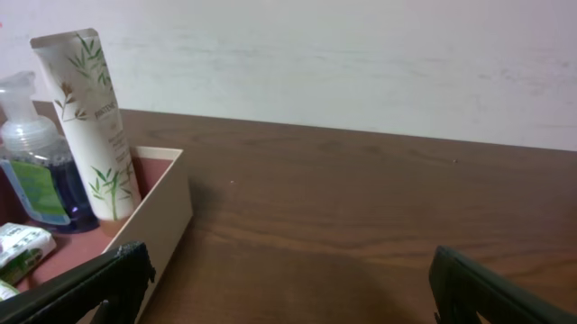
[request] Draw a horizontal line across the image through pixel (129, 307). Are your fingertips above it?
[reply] Yes
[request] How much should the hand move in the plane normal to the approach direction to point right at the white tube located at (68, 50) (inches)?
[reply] Left by 7.2 inches, up by 2.1 inches
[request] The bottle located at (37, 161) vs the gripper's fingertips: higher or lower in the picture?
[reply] Higher
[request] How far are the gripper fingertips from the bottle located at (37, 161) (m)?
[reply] 0.302 meters
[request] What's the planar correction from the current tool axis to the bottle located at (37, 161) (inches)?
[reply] Left by 9.4 inches, down by 1.8 inches
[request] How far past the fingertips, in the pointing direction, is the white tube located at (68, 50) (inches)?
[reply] 7.3 inches
